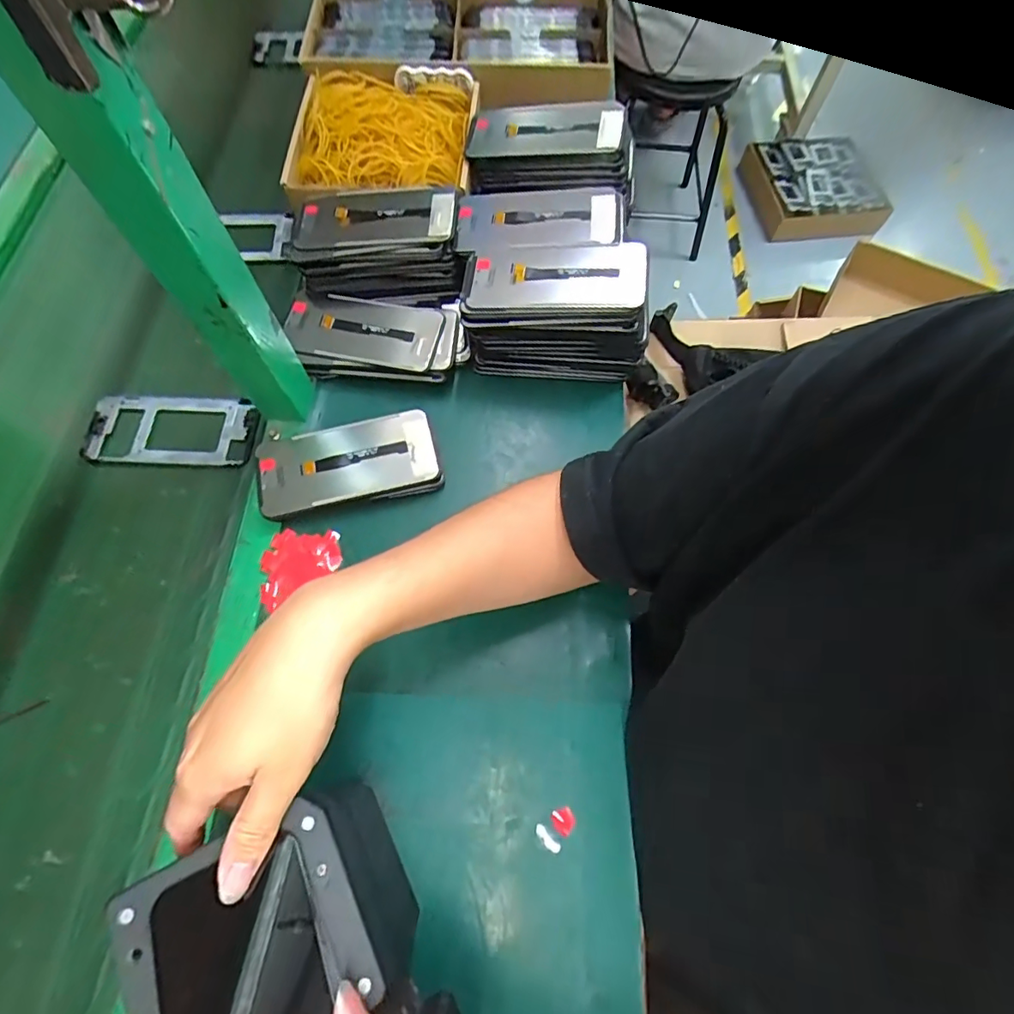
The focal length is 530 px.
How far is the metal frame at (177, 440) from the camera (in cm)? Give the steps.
Edges: (88, 429), (257, 434)
Real span ≈ 16.4 cm
Span in the image = √((257 − 88)² + (434 − 429)²) = 169 px
Depth = focal length × real span / span in the image = 530 × 16.4 / 169 = 51.4 cm
